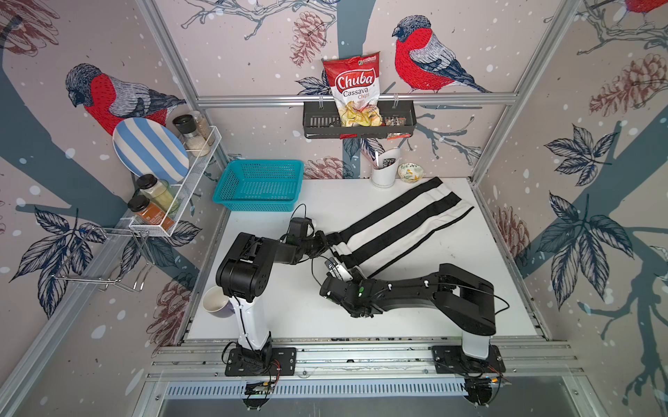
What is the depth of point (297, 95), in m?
0.969
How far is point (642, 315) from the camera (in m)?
0.587
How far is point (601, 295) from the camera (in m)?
0.676
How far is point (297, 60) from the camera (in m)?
0.878
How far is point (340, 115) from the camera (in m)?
0.895
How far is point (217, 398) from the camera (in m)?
0.709
